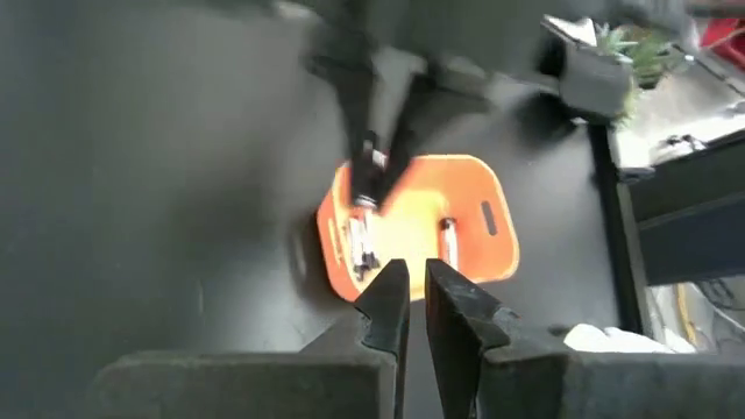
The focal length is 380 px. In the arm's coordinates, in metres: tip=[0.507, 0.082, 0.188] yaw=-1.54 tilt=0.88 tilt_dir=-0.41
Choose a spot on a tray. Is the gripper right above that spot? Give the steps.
Tray: pixel (477, 221)
Spot straight below the gripper: (270, 332)
Error right in the image ≈ 0.180 m
Error up in the image ≈ 0.108 m
Image right, in the arm's axes = (cos(yaw), sin(yaw)) = (cos(-1.54), sin(-1.54)) = (0.031, -1.000)
Image up, in the arm's axes = (-sin(yaw), cos(yaw)) = (1.000, 0.031)
Move = error right · image right + error up · image up = 0.180 · (0.031, -1.000) + 0.108 · (1.000, 0.031) = (0.114, -0.177) m
Goal = tip + move = (0.507, 0.082) + (0.114, -0.177) = (0.621, -0.095) m
Distance to move = √(0.114² + (-0.177)²) = 0.211 m
Lined up (within 0.02 m)? 0.211 ≥ 0.02, so no
